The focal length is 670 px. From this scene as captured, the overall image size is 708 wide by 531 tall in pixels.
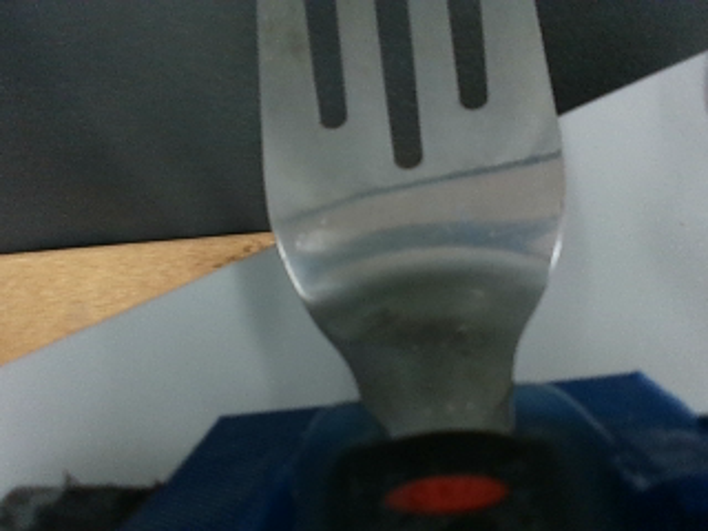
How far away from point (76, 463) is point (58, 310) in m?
0.32

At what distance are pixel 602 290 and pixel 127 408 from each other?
0.09 m

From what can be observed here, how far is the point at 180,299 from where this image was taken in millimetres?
137

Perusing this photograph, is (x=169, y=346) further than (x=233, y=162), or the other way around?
(x=233, y=162)

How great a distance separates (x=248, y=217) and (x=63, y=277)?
12.3 centimetres

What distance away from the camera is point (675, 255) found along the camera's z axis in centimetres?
13.2

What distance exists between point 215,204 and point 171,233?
4.5 centimetres

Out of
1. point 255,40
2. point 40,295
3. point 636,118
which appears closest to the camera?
point 636,118

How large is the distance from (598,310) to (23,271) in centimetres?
40.3

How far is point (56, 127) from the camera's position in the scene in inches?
13.52

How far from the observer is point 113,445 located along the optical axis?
0.408ft

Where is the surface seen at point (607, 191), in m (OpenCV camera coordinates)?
(0.050, -0.015, 0.141)

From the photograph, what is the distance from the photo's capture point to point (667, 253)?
132 mm

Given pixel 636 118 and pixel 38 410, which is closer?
pixel 38 410

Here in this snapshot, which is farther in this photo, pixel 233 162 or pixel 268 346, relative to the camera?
pixel 233 162

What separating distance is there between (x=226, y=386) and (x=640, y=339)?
0.253 feet

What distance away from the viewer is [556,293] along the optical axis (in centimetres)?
12.9

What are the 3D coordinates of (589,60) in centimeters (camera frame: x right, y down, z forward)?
(10.5, -9.6, 32.0)

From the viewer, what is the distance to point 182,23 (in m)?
0.29

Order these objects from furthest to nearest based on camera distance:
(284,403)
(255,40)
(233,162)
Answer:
(233,162), (255,40), (284,403)

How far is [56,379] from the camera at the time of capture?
132 mm

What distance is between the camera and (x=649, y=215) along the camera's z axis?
0.449 ft

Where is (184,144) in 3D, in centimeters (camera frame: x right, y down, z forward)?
(-9.6, -6.3, 35.9)
